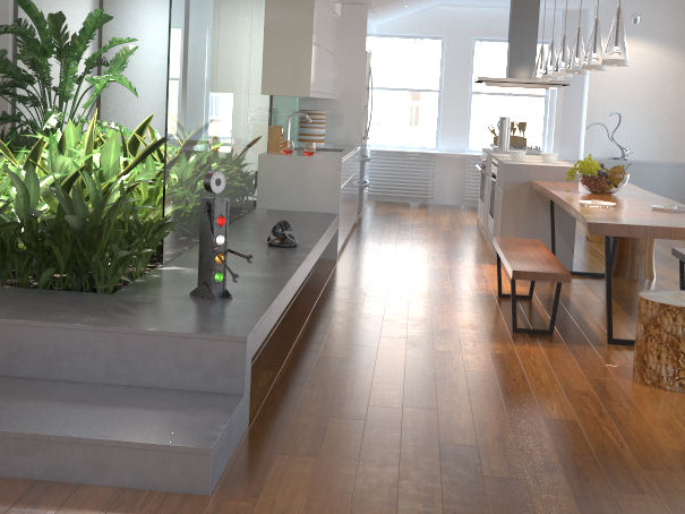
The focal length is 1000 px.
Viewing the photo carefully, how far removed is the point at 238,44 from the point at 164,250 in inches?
86.6

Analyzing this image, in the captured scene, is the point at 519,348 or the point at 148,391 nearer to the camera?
the point at 148,391

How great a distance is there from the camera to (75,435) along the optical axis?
3.23m

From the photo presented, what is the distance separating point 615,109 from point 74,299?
9.29 m

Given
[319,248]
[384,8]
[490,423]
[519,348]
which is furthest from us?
[384,8]

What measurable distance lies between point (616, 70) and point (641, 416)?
28.0 ft

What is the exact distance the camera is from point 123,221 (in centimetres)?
492

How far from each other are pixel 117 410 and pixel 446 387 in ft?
5.41

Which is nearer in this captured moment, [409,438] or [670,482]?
[670,482]

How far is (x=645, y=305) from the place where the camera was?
15.8ft

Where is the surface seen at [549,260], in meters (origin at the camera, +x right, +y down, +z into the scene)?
(1.21, 0.02, 5.95)

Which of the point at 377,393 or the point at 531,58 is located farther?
the point at 531,58

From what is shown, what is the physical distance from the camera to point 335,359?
4.96 metres

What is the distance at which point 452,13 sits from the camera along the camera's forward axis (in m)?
12.7

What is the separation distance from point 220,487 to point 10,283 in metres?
1.90

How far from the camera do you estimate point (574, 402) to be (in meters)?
4.46

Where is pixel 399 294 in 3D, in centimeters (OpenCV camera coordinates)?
(37, 25, 671)

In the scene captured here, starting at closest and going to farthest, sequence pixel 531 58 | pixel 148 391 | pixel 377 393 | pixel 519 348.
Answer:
pixel 148 391 < pixel 377 393 < pixel 519 348 < pixel 531 58

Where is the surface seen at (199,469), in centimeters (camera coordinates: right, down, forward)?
(-45, 67, 320)

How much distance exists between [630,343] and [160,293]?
105 inches

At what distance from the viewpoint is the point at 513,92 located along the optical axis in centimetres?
1288

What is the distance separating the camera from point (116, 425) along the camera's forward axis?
3351mm

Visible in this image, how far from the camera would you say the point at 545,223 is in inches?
320
